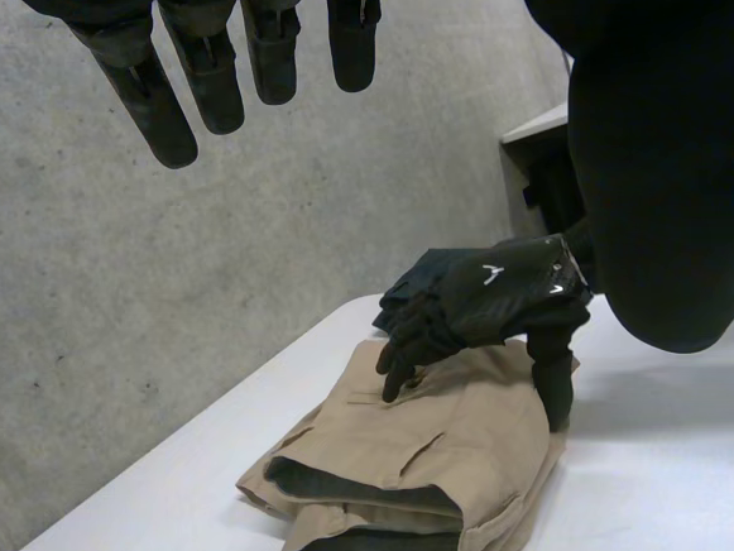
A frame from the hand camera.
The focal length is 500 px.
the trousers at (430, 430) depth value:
13.3 inches
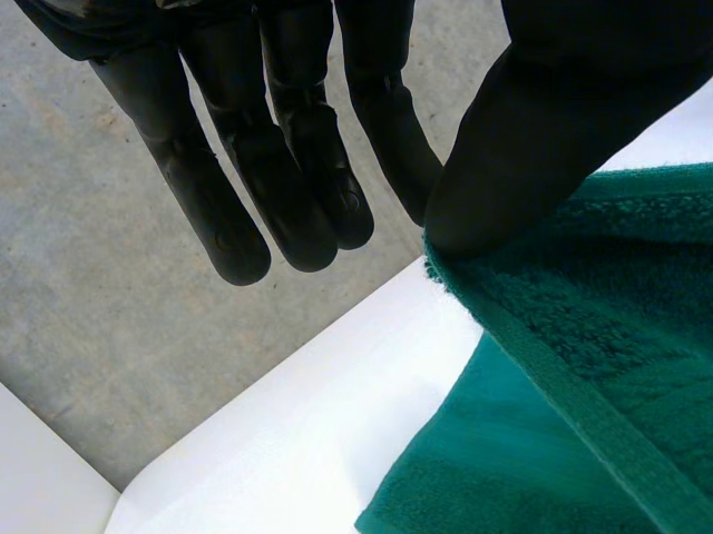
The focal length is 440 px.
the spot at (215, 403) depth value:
25.7 inches
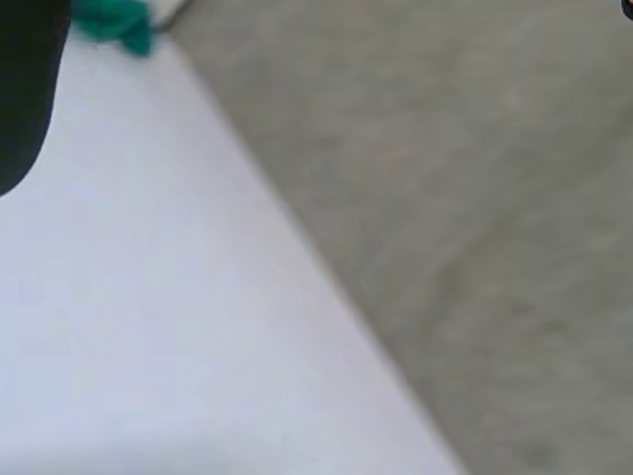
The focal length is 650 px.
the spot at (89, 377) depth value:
15.4 inches
